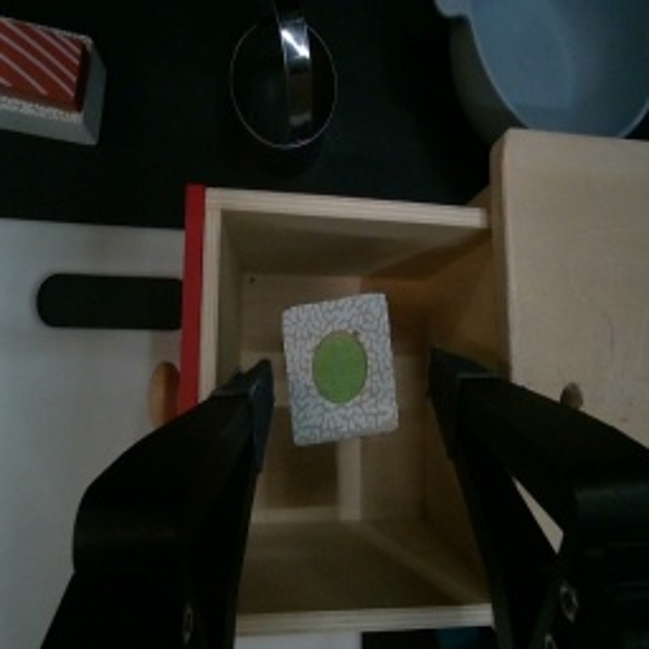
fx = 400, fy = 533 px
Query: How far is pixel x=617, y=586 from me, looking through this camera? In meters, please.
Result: 0.067 meters
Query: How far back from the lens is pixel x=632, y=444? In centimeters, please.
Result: 7.9 centimeters
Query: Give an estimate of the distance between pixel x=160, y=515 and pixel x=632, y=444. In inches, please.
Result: 3.6 inches
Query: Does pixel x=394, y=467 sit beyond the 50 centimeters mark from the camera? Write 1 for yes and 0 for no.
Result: 0
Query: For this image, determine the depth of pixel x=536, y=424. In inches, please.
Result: 3.5 inches
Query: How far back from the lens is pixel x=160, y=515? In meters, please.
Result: 0.071 meters
